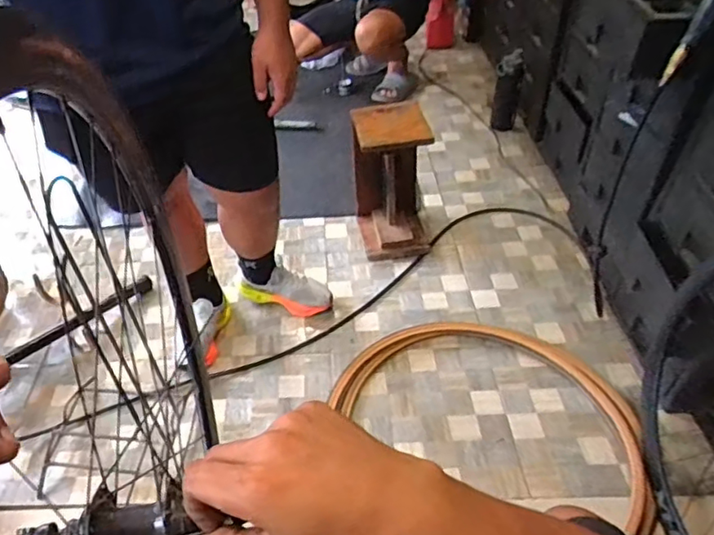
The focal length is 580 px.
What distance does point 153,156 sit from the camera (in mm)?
1102

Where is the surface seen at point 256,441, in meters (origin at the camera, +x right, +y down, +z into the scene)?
(-0.059, 0.101, 0.336)

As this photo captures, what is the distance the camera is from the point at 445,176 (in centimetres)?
204.6

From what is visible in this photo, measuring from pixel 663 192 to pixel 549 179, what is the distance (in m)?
0.671

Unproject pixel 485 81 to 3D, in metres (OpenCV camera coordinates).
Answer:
(0.536, -0.798, 2.581)

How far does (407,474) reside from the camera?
0.341 meters

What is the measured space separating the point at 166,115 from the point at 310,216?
0.888 m

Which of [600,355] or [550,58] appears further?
[550,58]

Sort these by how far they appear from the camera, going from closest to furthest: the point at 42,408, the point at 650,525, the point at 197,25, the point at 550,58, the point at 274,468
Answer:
the point at 274,468, the point at 197,25, the point at 650,525, the point at 42,408, the point at 550,58

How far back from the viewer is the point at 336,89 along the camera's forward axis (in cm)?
254.3

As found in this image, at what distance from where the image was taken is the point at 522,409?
1.422 meters

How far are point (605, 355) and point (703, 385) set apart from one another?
229 millimetres

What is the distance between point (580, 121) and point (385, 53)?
0.754 metres

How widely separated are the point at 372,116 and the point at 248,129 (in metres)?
0.539

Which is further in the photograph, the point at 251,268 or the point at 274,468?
the point at 251,268

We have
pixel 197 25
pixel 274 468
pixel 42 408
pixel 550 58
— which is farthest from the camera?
pixel 550 58

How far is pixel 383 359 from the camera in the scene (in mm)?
1472

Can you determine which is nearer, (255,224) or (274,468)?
(274,468)

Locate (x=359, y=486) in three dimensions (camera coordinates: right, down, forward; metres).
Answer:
(0.000, 0.120, 0.325)

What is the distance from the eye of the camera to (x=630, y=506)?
4.023 ft

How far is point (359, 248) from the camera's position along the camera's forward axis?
71.10 inches

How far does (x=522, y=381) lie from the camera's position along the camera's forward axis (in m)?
1.424

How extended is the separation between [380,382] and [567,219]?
850mm
